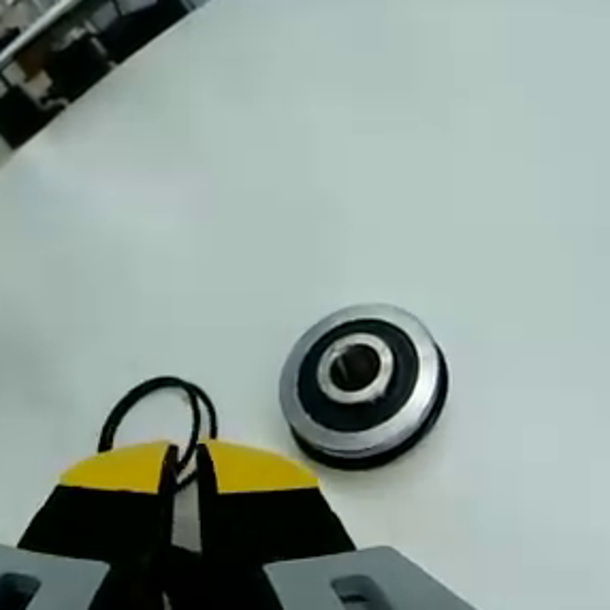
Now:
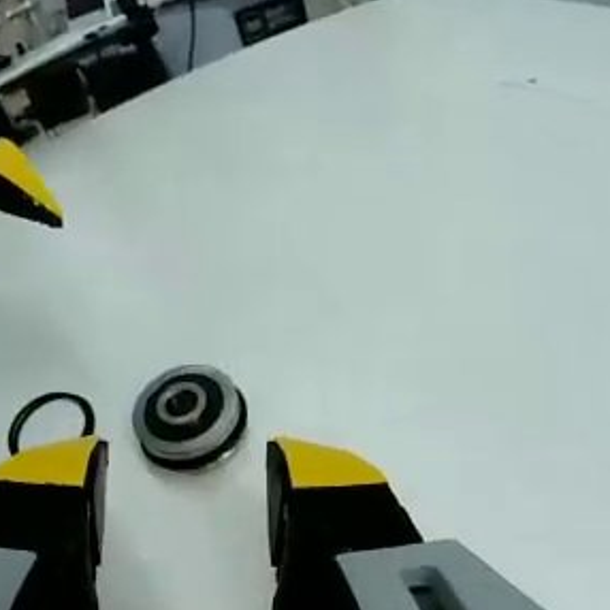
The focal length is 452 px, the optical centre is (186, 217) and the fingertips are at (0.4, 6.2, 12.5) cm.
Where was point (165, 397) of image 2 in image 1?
[327, 363]
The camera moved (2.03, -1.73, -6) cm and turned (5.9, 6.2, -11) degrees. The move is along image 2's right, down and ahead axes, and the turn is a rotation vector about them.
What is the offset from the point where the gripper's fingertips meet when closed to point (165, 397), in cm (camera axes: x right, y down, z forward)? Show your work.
Same point in image 1: (327, 363)
Lens distortion: too large to triangulate
Depth ≈ 16.3 cm
Right of the camera ≈ -0.8 cm
Down from the camera ≈ 6.9 cm
From the fingertips = (right, down, depth) − fingertips = (-0.8, 6.9, 16.3) − (0.4, 6.2, 12.5) = (-1.2, 0.7, 3.8) cm
If I closed now, would that point be between the fingertips? no
